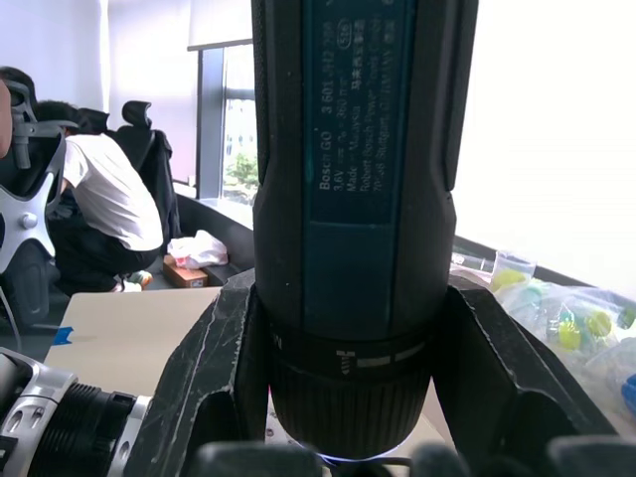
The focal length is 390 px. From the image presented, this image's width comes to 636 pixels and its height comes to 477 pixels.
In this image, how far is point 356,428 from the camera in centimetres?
7.7

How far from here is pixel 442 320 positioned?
0.08 m

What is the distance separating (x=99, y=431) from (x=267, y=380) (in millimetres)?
195

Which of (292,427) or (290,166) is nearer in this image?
(290,166)

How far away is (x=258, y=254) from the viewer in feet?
0.23

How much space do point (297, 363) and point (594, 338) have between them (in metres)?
0.57

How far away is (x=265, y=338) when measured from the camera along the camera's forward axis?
0.256 ft

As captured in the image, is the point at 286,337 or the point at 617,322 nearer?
the point at 286,337

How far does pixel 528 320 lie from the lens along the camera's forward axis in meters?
0.54

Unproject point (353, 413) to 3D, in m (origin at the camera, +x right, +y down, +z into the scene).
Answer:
(0.007, 0.034, 0.075)

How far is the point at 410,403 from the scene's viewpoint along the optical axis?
79 mm

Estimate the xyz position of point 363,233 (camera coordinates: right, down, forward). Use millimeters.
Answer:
(7, 0, 61)

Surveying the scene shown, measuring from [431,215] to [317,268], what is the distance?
0.02m

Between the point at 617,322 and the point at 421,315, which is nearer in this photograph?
the point at 421,315

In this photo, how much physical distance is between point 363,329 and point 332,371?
11 millimetres

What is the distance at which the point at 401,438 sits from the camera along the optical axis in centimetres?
8.4

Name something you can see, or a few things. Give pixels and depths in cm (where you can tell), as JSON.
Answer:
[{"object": "seated person", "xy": [99, 205]}, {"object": "electric screwdriver", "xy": [358, 199], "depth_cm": 6.0}]

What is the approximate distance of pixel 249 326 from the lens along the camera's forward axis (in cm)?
6.6
